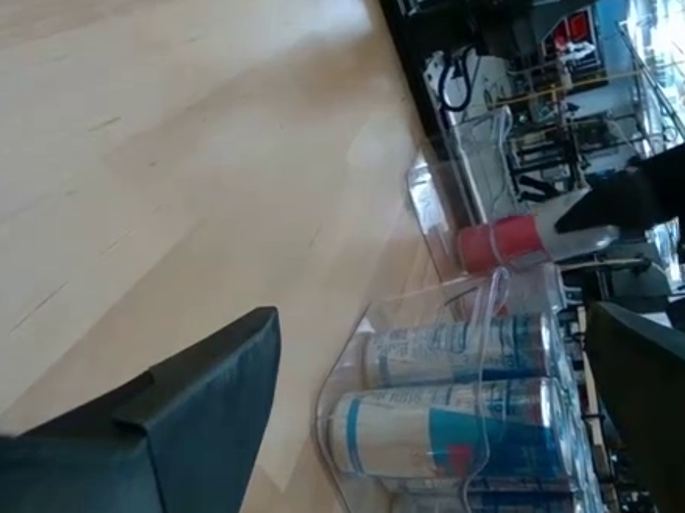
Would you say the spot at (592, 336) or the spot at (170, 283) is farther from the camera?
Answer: spot at (170, 283)
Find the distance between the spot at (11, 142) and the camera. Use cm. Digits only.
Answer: 18.0
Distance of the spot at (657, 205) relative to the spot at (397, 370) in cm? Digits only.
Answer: 26.7
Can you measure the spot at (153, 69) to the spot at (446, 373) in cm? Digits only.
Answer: 23.8
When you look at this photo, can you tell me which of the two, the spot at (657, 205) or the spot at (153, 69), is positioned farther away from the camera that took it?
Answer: spot at (657, 205)
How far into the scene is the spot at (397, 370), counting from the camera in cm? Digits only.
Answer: 34.5
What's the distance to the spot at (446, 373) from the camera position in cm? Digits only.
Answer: 31.9
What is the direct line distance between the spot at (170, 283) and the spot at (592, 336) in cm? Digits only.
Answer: 18.3
